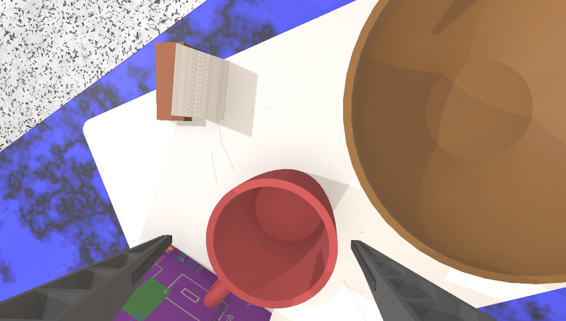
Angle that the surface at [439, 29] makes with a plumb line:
50°
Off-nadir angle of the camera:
11°
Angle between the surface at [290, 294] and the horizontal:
89°
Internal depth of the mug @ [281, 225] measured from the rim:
8.4 cm
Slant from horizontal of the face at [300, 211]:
0°
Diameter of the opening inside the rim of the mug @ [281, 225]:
7.2 cm
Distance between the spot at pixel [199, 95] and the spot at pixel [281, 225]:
13.0 cm
